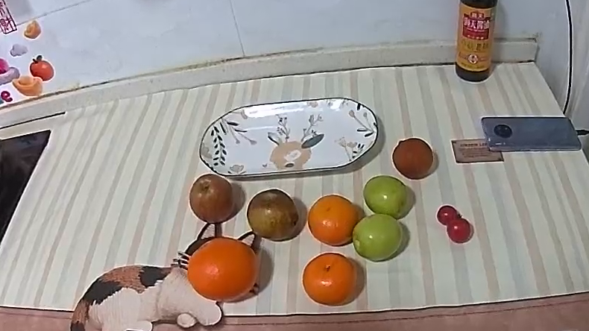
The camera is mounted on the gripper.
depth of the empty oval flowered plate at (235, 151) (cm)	71
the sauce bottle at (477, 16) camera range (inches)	27
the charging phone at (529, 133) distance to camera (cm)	69
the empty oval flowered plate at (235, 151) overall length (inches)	11
